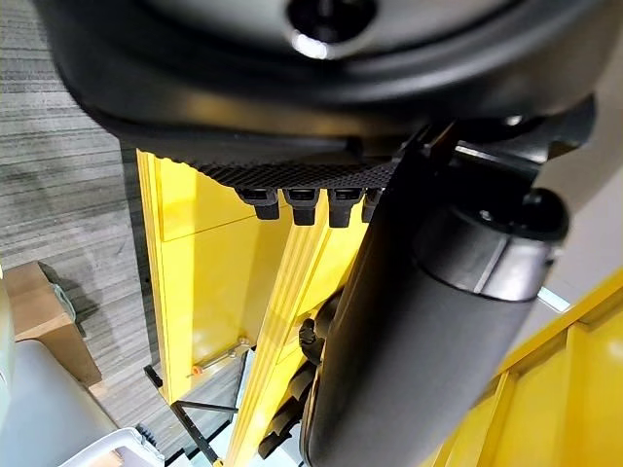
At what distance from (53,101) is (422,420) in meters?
0.79

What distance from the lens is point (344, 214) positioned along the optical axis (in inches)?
6.15

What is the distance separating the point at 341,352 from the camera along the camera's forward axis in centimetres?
10.3

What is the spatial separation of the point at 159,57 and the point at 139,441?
0.75 metres

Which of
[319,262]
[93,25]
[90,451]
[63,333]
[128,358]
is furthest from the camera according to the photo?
[128,358]

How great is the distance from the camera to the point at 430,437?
102mm

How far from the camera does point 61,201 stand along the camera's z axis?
0.66 metres

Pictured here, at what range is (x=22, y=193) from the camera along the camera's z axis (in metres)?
0.60

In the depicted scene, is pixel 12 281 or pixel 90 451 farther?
pixel 12 281

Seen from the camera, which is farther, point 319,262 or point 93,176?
point 93,176

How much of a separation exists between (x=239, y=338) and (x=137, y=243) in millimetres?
548

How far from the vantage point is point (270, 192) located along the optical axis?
0.411 ft

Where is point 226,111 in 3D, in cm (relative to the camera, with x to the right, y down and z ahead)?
(-1.8, -2.5, 5.3)

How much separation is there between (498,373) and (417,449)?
1.647ft

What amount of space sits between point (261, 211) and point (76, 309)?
3.239 feet

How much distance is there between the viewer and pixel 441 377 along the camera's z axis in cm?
8.7

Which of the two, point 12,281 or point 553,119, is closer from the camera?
point 553,119

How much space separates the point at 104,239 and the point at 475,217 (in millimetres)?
951

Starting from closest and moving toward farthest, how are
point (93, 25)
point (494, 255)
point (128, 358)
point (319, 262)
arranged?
point (93, 25) → point (494, 255) → point (319, 262) → point (128, 358)

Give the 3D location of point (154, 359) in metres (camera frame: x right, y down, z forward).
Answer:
(-0.716, 0.463, 1.221)

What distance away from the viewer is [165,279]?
2.456ft

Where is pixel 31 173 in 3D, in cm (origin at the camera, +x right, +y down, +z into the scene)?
(-60.5, -15.2, 59.3)

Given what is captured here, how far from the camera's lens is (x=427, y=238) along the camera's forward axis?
2.71 inches
